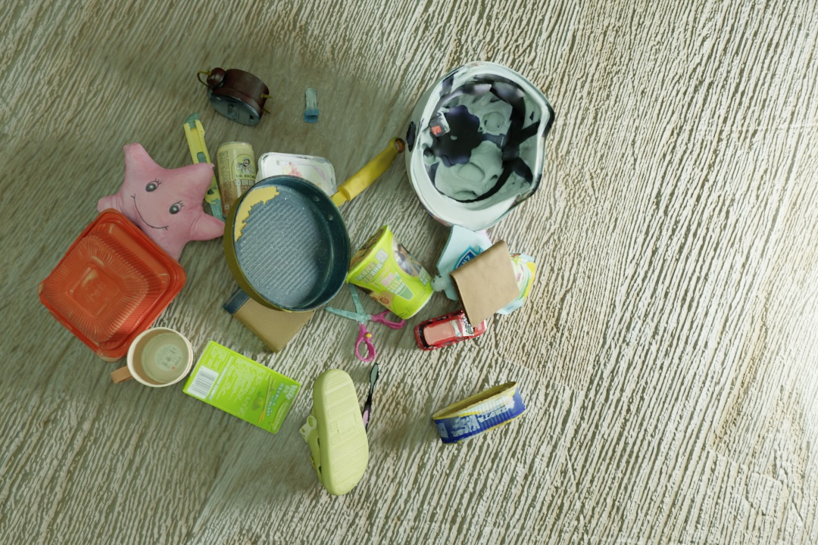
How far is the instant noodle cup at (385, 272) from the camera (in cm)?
108.7
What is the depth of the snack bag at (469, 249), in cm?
110.0
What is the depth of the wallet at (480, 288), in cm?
107.4
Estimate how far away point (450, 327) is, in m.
1.100
